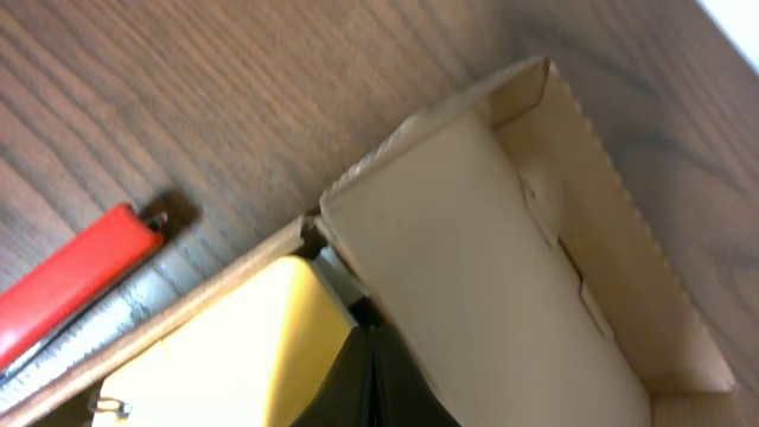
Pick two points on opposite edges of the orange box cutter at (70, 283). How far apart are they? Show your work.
Physical size ≈ 2.2 cm
Edge pixels: (49, 258), (88, 304)
Apparent size = √((88 - 49)² + (304 - 258)²) = 60 px
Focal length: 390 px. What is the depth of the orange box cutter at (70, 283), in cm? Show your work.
Distance = focal length · physical size / apparent size = 390 · 2.2 / 60 = 14.3 cm
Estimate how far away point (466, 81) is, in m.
0.209
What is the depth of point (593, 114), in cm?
22.4
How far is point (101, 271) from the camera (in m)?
0.148
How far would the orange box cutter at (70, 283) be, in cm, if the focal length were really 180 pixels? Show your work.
Distance = focal length · physical size / apparent size = 180 · 2.2 / 60 = 6.6 cm
